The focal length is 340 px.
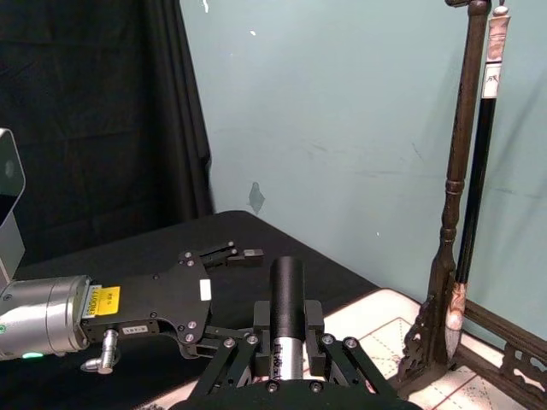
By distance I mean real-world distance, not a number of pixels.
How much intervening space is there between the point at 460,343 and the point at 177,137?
767 millimetres

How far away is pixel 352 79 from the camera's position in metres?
0.454

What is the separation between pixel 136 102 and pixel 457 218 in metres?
0.794

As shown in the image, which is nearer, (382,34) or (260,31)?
(382,34)

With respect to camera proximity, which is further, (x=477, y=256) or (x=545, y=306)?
(x=477, y=256)

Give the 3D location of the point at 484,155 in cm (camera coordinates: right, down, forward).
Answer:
(14.0, -3.3, 22.0)

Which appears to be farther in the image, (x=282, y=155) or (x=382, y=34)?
(x=282, y=155)

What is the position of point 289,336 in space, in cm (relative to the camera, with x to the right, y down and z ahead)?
(0.8, 5.9, 15.2)

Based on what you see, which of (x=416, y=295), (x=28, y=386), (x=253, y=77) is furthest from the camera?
(x=253, y=77)

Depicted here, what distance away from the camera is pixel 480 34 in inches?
8.62

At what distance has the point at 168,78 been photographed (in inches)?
32.67

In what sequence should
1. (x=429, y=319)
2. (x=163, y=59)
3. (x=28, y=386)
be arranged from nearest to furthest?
(x=429, y=319) < (x=28, y=386) < (x=163, y=59)

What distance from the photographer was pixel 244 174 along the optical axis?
2.603 feet

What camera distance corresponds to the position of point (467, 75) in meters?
0.228

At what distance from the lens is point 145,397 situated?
33.5 centimetres

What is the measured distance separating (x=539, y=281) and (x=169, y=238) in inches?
23.19

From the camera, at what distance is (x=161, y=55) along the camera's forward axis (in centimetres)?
81.6

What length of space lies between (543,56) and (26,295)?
0.448 metres

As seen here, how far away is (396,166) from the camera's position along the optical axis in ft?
1.412

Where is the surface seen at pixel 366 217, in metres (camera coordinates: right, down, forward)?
(0.140, 0.018, 0.496)

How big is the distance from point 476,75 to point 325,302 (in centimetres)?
32.9

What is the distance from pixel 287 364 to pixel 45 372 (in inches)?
14.23

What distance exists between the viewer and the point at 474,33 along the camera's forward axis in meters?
0.220
